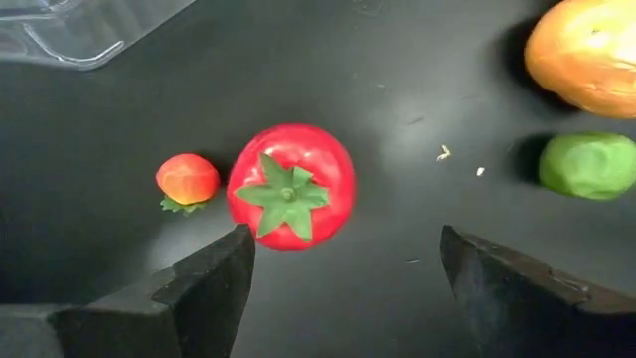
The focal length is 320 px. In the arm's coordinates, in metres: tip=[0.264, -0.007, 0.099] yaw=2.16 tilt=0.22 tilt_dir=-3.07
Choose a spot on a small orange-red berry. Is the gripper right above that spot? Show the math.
Small orange-red berry: at (187, 179)
Where the gripper would land: (330, 206)
Error right in the picture ~ -0.076 m
Error up in the picture ~ 0.010 m
Picture right, in the arm's axes = (cos(yaw), sin(yaw)) = (cos(2.16), sin(2.16)) = (-0.556, 0.831)
Picture up, in the arm's axes = (-sin(yaw), cos(yaw)) = (-0.831, -0.556)
Move = error right * picture right + error up * picture up = -0.076 * (-0.556, 0.831) + 0.010 * (-0.831, -0.556) = (0.034, -0.069) m
Target = tip + move = (0.264, -0.007) + (0.034, -0.069) = (0.298, -0.076) m
Distance to move = sqrt(0.034**2 + (-0.069)**2) = 0.077 m
Lined up (within 0.02 m)? 0.077 >= 0.02, so no
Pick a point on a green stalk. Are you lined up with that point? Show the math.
Green stalk: at (289, 186)
Where the gripper would land: (330, 206)
Error right in the picture ~ -0.019 m
Error up in the picture ~ 0.011 m
Picture right, in the arm's axes = (cos(yaw), sin(yaw)) = (cos(2.16), sin(2.16)) = (-0.556, 0.831)
Picture up, in the arm's axes = (-sin(yaw), cos(yaw)) = (-0.831, -0.556)
Move = error right * picture right + error up * picture up = -0.019 * (-0.556, 0.831) + 0.011 * (-0.831, -0.556) = (0.001, -0.022) m
Target = tip + move = (0.264, -0.007) + (0.001, -0.022) = (0.265, -0.029) m
Distance to move = sqrt(0.001**2 + (-0.022)**2) = 0.022 m
Lined up (within 0.02 m)? 0.022 >= 0.02, so no
